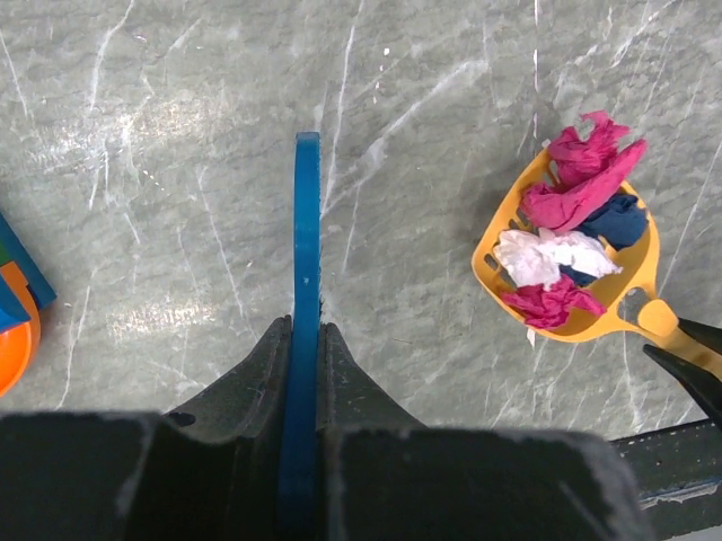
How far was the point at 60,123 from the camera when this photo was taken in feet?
0.870

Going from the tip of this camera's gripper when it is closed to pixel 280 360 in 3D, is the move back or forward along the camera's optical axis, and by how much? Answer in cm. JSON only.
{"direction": "back", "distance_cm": 4.1}

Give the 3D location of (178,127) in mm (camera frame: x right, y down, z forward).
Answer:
(-108, -84, 281)

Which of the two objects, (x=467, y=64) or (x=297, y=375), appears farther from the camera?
(x=467, y=64)

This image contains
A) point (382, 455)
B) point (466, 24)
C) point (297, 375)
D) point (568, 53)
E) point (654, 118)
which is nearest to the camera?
point (382, 455)

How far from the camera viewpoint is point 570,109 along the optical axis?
0.340 m

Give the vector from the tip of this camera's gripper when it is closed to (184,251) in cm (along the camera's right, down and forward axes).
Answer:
(-9.6, -3.0, 15.2)

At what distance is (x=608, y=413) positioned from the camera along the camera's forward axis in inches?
16.52

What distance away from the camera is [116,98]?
269 mm

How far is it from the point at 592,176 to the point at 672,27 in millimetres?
155

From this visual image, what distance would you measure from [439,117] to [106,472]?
31.6cm

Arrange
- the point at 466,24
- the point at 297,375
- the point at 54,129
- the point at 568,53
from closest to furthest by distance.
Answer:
the point at 297,375 < the point at 54,129 < the point at 466,24 < the point at 568,53

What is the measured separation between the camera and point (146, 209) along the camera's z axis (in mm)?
288

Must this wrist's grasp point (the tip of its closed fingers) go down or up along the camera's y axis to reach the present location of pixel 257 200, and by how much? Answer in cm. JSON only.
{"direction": "up", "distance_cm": 6.3}

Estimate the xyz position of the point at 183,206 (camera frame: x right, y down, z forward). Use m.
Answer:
(-0.110, -0.039, 0.293)

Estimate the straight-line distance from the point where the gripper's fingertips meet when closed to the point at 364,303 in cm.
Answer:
19.2

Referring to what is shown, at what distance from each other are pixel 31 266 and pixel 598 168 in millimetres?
332

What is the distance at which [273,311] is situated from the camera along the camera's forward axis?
0.325m

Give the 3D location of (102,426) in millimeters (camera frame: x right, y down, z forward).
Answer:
(-19, 11, 34)

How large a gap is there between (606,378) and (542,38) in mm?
267

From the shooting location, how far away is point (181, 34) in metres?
0.269

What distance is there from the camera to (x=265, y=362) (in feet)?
0.343

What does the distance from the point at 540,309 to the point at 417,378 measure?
0.107 meters

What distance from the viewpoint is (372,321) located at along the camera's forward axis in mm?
345

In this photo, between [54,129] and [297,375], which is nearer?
[297,375]

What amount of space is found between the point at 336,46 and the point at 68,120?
162 mm
